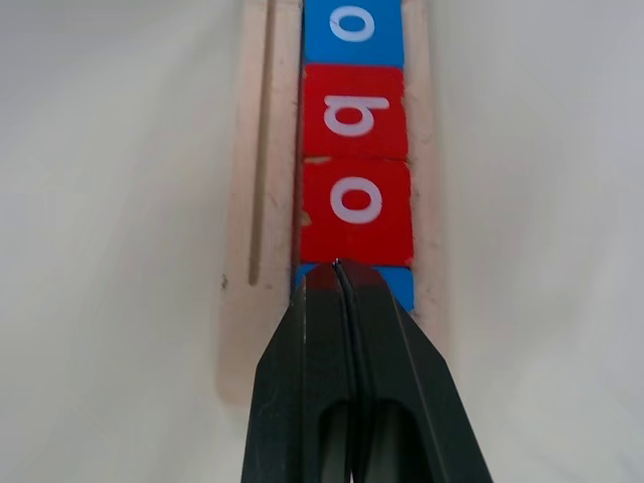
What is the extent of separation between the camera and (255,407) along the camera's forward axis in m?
0.06

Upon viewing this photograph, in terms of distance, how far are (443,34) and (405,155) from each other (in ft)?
0.18

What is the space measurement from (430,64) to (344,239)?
0.07 meters

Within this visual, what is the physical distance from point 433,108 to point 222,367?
0.10 meters

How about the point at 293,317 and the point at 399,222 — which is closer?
the point at 293,317

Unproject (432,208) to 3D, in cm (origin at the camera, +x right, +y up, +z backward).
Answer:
(3.4, 1.0, -11.8)

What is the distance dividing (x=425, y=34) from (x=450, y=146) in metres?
0.04

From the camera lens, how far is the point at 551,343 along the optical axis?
0.375ft

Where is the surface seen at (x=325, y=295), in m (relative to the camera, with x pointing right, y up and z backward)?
(0.002, -0.010, -0.073)

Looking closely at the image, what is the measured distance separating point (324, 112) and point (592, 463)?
12.3cm

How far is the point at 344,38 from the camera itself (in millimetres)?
120

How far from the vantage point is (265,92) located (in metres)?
0.12

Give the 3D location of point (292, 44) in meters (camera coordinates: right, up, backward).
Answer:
(-0.008, 0.064, -0.127)

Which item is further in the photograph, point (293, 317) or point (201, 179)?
point (201, 179)

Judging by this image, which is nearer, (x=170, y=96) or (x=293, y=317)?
(x=293, y=317)

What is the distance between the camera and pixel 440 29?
0.444 ft

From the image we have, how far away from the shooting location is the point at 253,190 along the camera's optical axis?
0.377 ft

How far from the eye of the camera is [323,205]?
106 millimetres

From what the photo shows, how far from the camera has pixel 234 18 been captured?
0.13 meters

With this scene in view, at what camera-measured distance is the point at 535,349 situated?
113mm

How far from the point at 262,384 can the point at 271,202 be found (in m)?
0.06
